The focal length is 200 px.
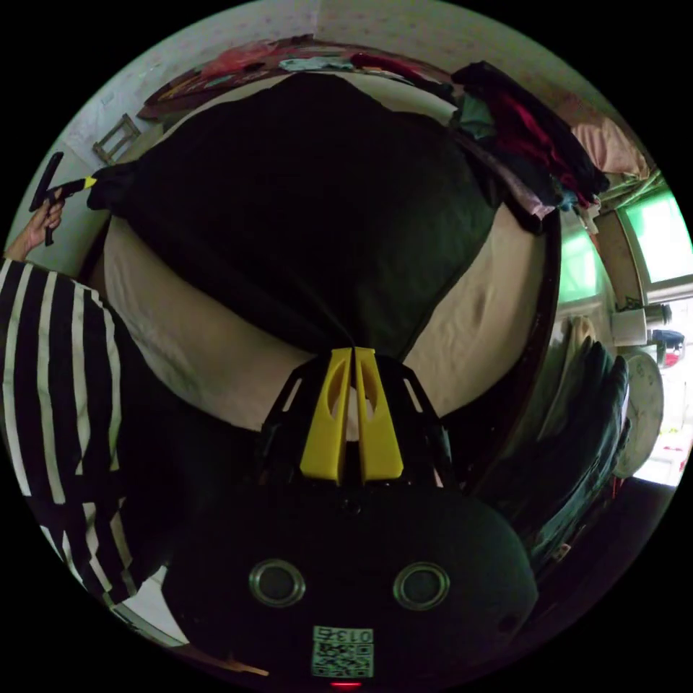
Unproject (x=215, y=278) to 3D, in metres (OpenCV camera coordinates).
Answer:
(-0.167, -0.094, 0.213)

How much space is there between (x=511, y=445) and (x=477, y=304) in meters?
0.20

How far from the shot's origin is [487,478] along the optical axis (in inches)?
8.06

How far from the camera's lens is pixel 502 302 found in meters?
0.26

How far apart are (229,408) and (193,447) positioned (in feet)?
0.30

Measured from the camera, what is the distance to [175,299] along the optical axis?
212 mm

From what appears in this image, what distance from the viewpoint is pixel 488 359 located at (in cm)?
25.6

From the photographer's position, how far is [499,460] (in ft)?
0.67

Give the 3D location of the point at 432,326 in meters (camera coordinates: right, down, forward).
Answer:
(0.107, -0.033, 0.245)

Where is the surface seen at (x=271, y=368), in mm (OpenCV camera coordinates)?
(-90, 18, 225)

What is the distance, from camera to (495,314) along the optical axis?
0.26 meters

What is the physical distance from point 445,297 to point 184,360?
1.167ft

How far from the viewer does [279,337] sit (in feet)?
0.73

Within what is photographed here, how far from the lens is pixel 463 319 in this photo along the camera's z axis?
0.822ft

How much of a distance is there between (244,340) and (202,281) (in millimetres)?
102

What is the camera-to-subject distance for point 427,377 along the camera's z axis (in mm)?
246

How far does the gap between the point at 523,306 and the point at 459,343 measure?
169 millimetres

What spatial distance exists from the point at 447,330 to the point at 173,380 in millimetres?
375
